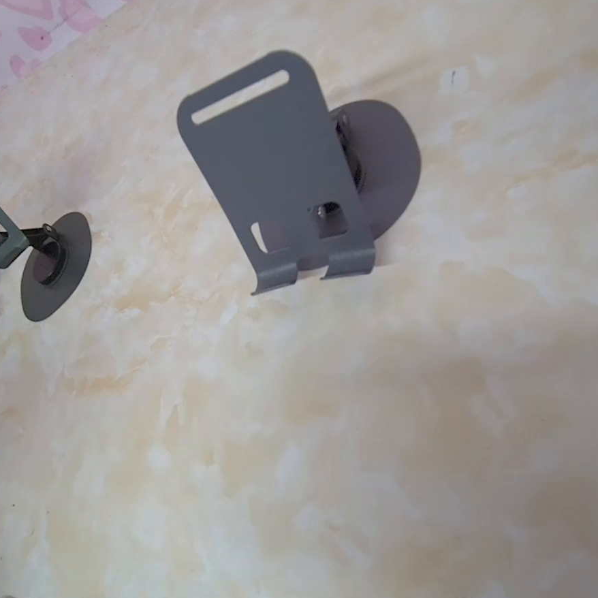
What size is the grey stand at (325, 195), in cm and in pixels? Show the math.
Real size ≈ 8.4 cm
Edges: (261, 59), (362, 273)
Size in pixels = √((362 − 261)² + (273 − 59)²) = 237 px
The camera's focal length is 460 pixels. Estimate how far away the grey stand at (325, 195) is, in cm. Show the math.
Distance = focal length × real size / size in pixels = 460 × 8.4 / 237 = 16.3 cm
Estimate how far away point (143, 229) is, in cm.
30.7
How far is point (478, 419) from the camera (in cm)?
16.0
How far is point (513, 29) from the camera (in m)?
0.20
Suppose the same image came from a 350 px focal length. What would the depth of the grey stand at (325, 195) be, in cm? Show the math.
Distance = focal length × real size / size in pixels = 350 × 8.4 / 237 = 12.4 cm
